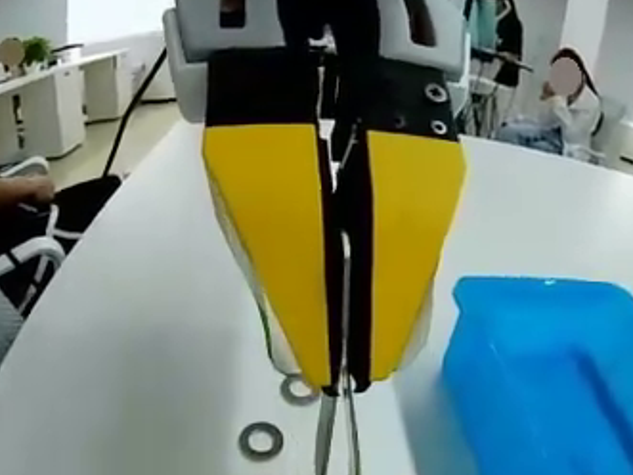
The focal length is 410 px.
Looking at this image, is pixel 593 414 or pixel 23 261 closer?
pixel 593 414

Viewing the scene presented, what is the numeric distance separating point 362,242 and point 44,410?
0.18m

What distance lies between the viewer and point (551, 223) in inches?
15.11

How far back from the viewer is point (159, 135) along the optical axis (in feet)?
10.31

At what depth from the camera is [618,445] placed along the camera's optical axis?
0.485 feet

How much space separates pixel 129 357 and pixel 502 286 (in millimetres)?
193

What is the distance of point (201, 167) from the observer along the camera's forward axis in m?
0.43

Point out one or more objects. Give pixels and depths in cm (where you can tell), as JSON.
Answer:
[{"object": "white column", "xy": [609, 20], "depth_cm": 272.0}, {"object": "tweezers", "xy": [339, 451]}]

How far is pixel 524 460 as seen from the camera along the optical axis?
0.364ft

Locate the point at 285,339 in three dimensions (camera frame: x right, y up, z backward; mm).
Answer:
(-5, -17, -66)

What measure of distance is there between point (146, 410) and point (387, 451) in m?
0.11

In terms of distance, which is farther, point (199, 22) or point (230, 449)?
point (230, 449)

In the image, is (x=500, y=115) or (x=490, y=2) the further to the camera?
(x=500, y=115)

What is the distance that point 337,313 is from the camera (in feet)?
0.23

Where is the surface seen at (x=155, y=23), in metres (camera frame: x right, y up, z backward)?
(-1.706, 2.342, -3.669)

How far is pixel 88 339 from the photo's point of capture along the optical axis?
0.20 meters

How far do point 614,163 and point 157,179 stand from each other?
3.61m

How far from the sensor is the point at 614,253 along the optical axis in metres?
0.34
